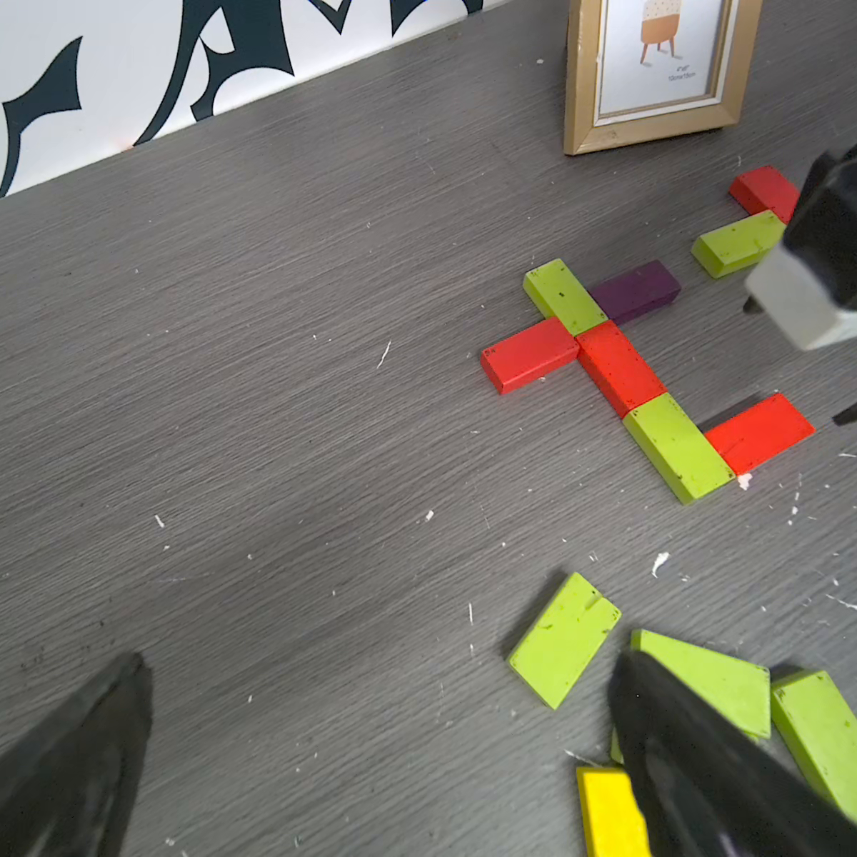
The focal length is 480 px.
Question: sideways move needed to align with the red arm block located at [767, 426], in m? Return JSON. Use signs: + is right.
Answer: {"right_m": 0.236}

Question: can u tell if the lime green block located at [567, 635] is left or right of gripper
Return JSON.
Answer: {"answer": "right"}

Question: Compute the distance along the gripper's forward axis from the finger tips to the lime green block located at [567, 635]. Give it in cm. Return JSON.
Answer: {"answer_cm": 11.2}

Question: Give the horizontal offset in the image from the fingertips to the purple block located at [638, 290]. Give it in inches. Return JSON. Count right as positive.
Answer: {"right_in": 7.4}

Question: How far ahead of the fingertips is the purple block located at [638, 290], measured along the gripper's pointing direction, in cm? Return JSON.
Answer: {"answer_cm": 27.5}

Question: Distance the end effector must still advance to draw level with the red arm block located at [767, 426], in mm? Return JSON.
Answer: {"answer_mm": 190}

